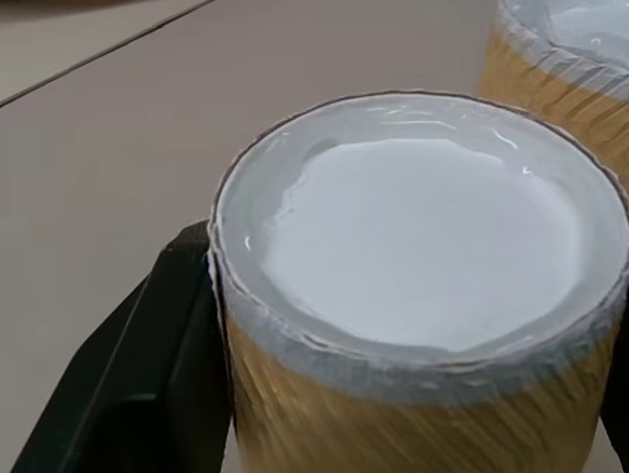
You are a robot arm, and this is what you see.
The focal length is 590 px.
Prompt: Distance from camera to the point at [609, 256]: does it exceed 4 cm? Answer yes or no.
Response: Yes

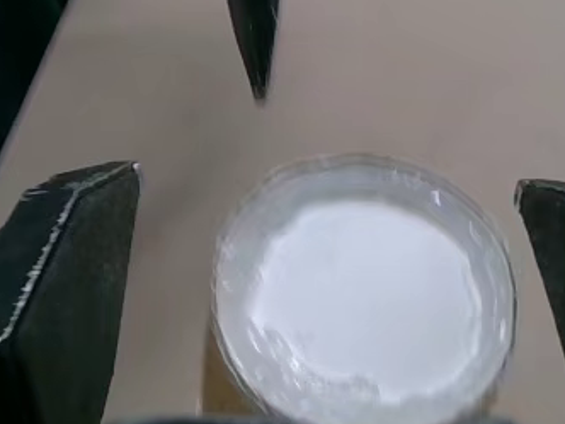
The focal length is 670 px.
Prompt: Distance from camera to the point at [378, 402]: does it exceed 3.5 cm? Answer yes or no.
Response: Yes

